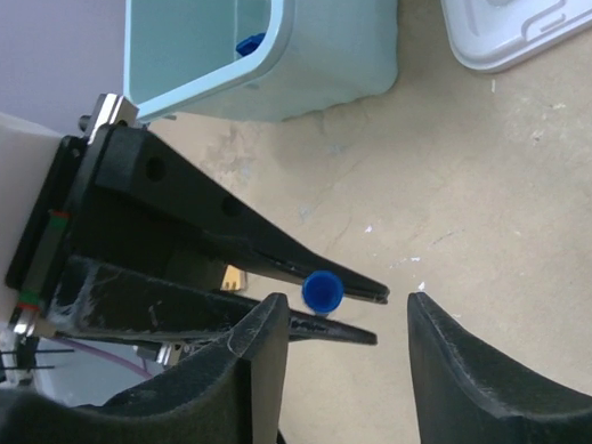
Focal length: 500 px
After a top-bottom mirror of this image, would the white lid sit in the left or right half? right
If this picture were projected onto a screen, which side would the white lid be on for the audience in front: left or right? right
